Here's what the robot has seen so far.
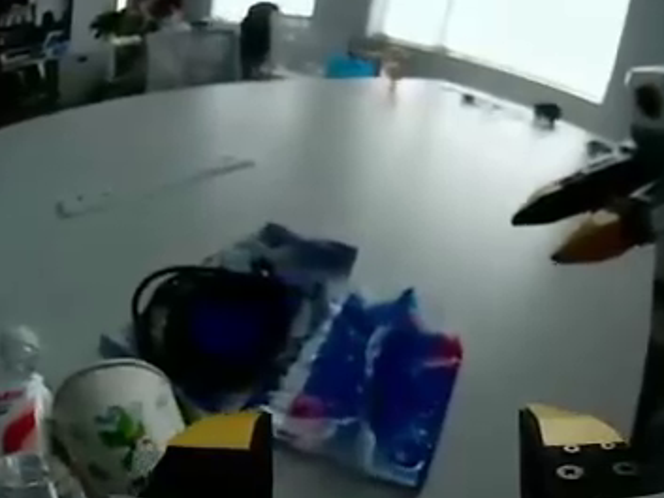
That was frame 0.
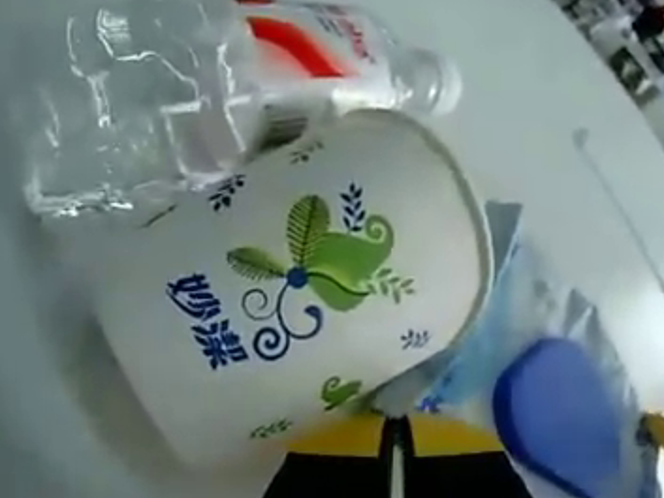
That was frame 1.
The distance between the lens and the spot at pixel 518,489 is 7 centimeters.
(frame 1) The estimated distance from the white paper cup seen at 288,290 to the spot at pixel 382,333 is 2 centimeters.
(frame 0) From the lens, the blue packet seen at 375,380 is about 23 centimeters away.
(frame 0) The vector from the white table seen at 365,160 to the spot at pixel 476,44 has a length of 206 centimeters.
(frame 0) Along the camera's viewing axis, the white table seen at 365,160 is 64 centimeters out.
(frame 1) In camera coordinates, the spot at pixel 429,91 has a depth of 16 centimeters.
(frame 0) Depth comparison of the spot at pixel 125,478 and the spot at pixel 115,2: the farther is the spot at pixel 115,2.
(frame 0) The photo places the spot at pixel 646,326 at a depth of 34 centimeters.
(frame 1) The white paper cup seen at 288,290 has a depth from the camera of 7 centimeters.
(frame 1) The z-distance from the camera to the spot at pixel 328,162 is 8 centimeters.
